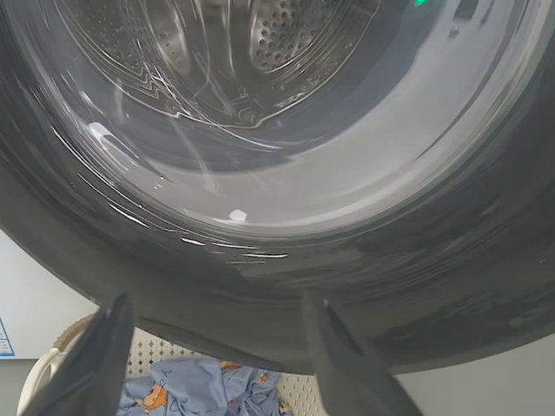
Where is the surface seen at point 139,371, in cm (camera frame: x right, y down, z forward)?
(-15.3, 18.3, 46.1)

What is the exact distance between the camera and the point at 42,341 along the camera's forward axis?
457 millimetres

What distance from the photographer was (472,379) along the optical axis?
615mm

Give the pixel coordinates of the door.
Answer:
[544, 226]

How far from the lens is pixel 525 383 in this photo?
62.8cm

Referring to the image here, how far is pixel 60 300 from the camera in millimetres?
421

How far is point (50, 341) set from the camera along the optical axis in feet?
1.503

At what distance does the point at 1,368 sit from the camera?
47.5 centimetres

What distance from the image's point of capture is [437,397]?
1.903 feet

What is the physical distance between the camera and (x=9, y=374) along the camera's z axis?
47.2 centimetres
